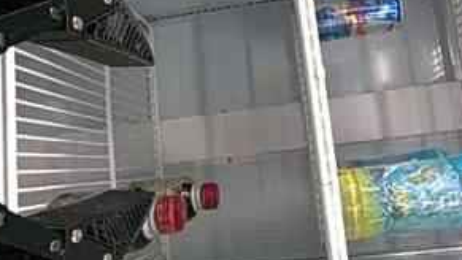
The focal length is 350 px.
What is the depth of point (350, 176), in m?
0.317
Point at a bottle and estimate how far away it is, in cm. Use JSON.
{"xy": [435, 191], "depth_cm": 29.8}
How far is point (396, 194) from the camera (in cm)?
30.1
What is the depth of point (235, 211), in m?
0.632
